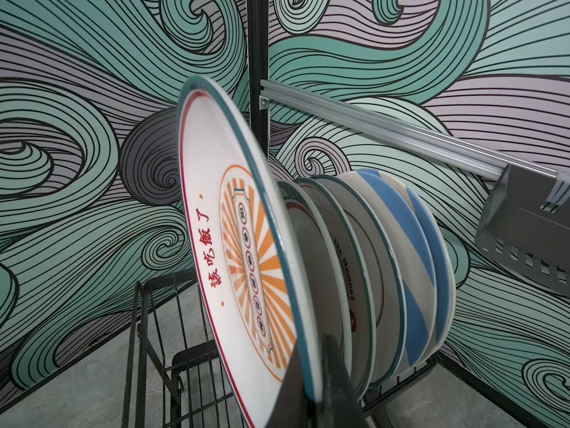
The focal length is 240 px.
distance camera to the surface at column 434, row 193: 15.4 in
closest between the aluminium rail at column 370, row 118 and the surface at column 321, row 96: the aluminium rail at column 370, row 118
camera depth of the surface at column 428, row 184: 15.5 in
